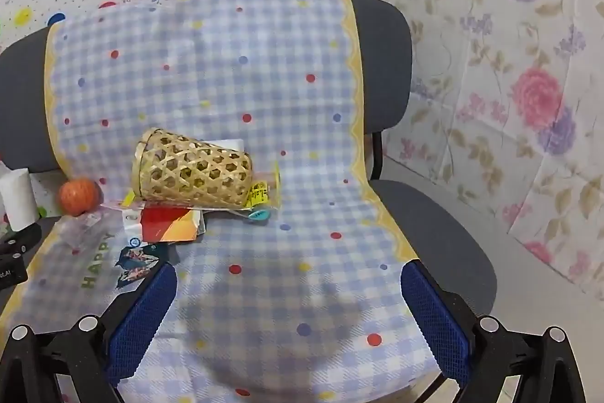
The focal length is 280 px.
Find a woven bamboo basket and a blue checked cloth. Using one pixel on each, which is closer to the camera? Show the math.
Woven bamboo basket: at (178, 169), depth ≈ 30.2 cm
Blue checked cloth: at (313, 329), depth ≈ 25.3 cm
Compare the depths: 25.3 < 30.2
Closer: blue checked cloth
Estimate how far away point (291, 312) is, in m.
0.271
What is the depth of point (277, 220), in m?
0.419
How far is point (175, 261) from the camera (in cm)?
32.6
